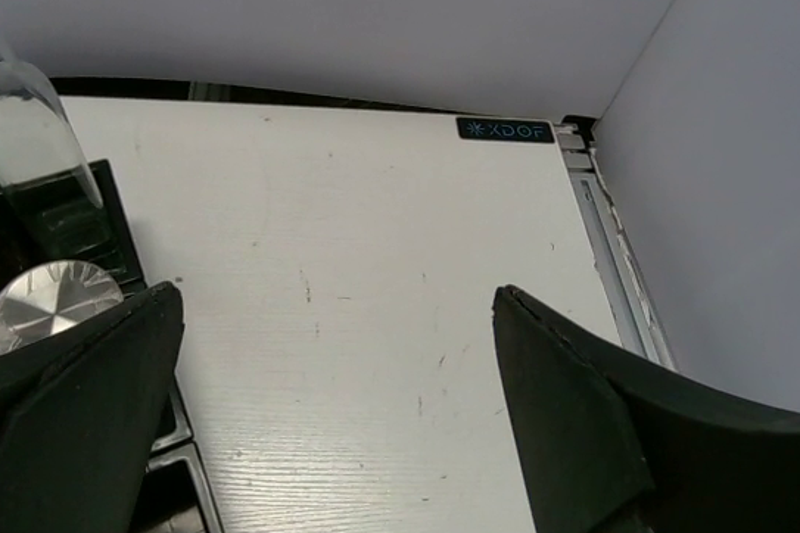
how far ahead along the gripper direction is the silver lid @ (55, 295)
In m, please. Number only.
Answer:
0.087
